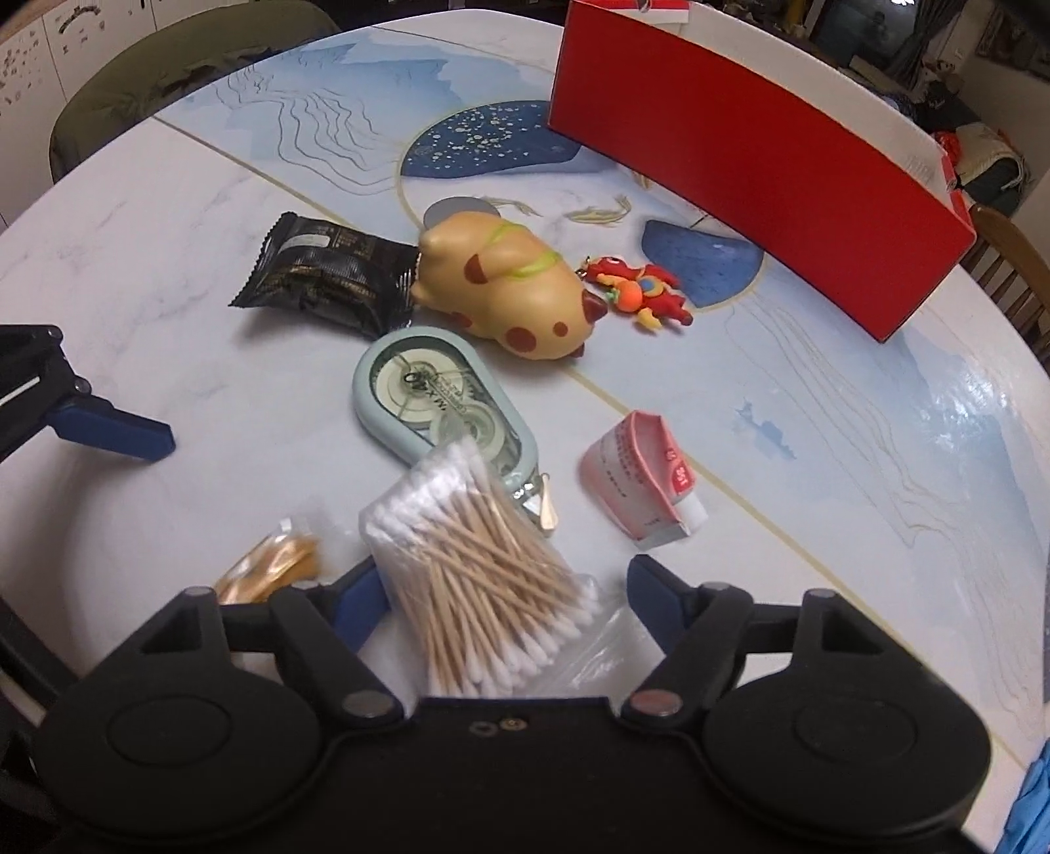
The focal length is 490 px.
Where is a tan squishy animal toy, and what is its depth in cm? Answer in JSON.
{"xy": [486, 271], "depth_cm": 17.3}
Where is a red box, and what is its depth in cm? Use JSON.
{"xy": [756, 131], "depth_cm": 21.1}
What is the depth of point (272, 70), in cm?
34.8
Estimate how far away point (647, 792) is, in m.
0.04
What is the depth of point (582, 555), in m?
0.17
